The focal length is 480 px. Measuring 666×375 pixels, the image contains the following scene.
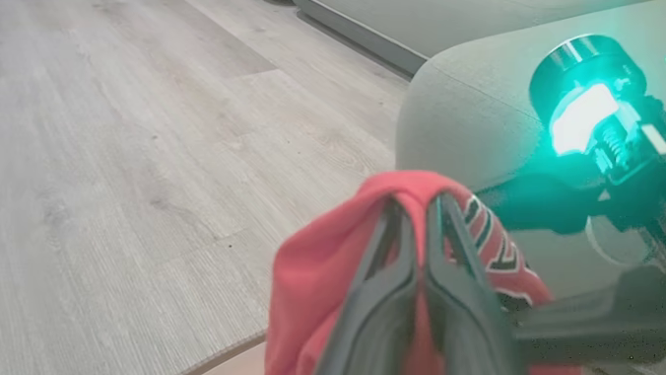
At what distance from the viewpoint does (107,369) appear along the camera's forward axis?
735mm

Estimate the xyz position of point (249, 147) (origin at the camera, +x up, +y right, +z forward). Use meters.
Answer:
(0.096, -0.190, 1.179)

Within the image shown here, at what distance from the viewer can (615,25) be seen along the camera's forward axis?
0.770 meters

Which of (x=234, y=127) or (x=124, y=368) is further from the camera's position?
(x=234, y=127)

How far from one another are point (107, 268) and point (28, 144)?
492 millimetres

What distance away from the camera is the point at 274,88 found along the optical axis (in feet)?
4.664

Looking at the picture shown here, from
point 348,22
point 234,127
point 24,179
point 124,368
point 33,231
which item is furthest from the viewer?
point 348,22

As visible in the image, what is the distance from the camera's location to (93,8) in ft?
6.437

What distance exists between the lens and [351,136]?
1.211 m

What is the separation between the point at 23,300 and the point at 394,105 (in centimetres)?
90.3

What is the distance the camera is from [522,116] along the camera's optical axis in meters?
0.598

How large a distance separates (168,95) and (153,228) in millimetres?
547

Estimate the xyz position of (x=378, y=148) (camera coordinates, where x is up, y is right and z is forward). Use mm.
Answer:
(95, 108, 1163)

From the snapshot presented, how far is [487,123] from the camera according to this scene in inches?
25.32

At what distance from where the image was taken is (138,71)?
151.4 cm

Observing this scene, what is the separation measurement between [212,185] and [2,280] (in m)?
0.363

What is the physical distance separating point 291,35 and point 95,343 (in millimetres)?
1278

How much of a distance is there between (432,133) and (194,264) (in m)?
0.458

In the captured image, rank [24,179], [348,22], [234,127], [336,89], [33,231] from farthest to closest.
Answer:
[348,22], [336,89], [234,127], [24,179], [33,231]

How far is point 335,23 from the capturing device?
5.583 feet

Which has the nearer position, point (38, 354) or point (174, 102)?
point (38, 354)

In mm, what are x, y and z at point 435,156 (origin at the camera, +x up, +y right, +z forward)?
(49, 159, 746)

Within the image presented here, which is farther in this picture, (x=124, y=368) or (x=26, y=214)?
(x=26, y=214)
